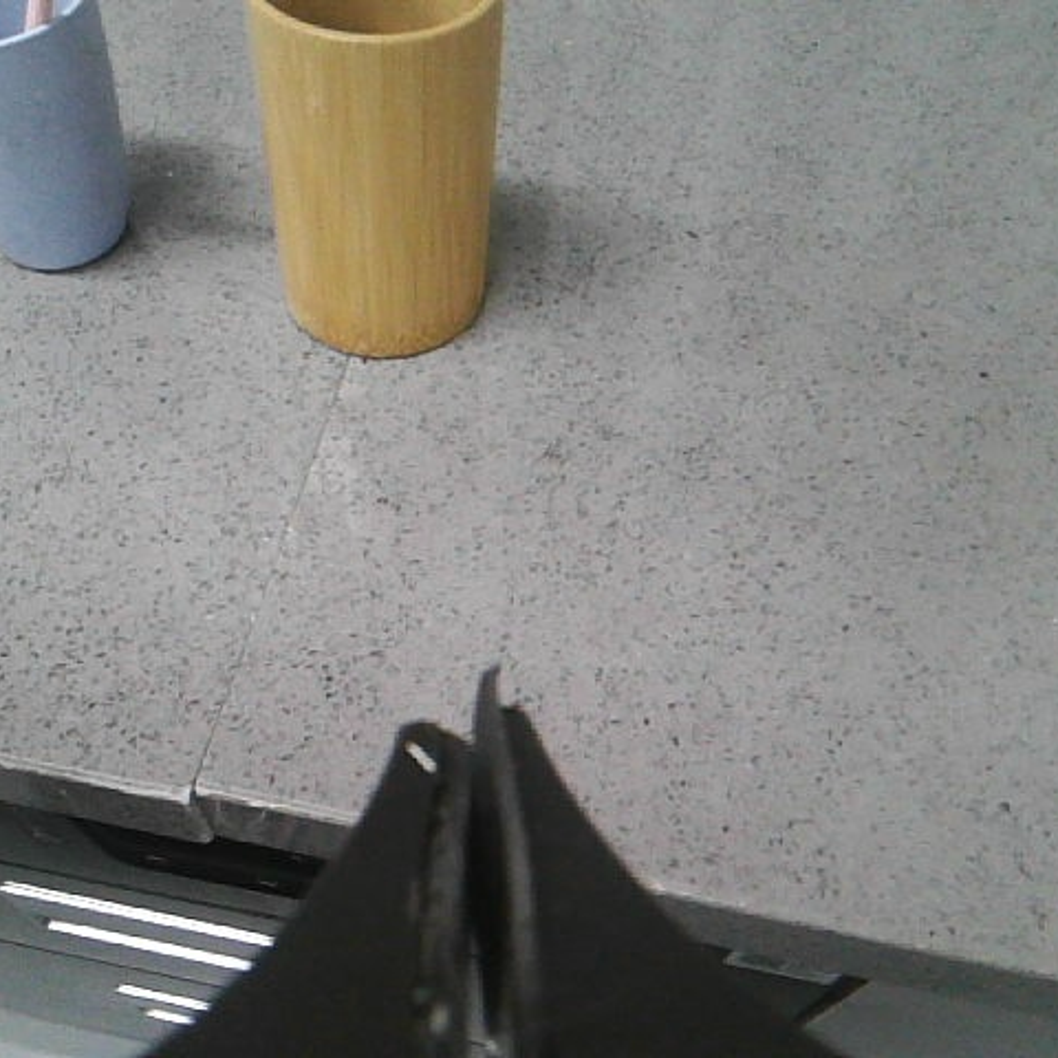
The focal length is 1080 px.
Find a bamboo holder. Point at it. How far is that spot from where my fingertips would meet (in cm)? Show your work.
Where the fingertips would meet: at (474, 801), depth ≈ 11.7 cm
Bamboo holder: at (378, 89), depth ≈ 32.1 cm
Ahead = object depth - fingertip depth = 32.1 - 11.7 = 20.4 cm
Right of the fingertips ≈ -2.3 cm
Down from the fingertips ≈ -15.4 cm
Straight-line distance = sqrt(ahead^2 + right^2 + down^2) = sqrt(20.4^2 + (-2.3)^2 + (-15.4)^2) = 25.7 cm
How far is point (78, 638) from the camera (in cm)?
34.5
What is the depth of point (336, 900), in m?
0.079
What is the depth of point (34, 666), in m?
0.339
